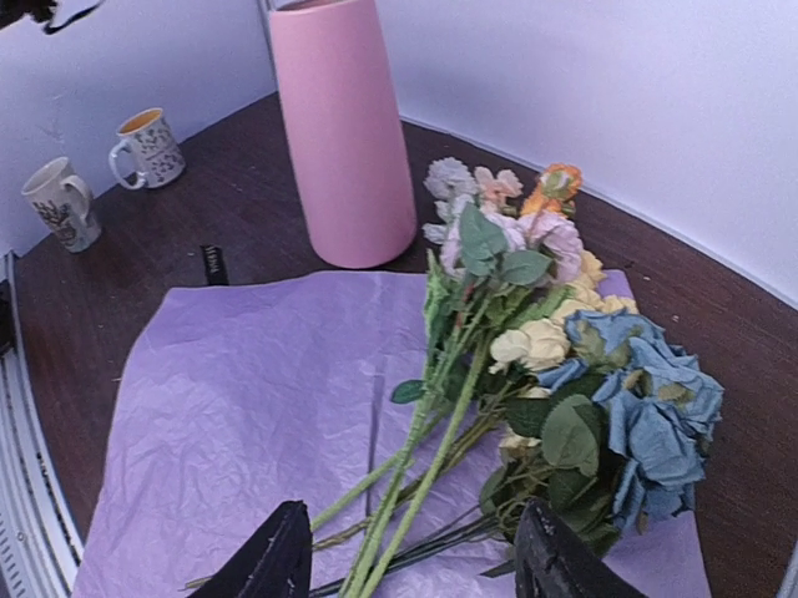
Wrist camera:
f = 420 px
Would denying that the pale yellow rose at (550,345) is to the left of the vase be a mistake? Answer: no
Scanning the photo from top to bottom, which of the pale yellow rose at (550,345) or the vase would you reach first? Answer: the vase
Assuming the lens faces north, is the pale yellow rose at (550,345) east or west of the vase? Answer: east
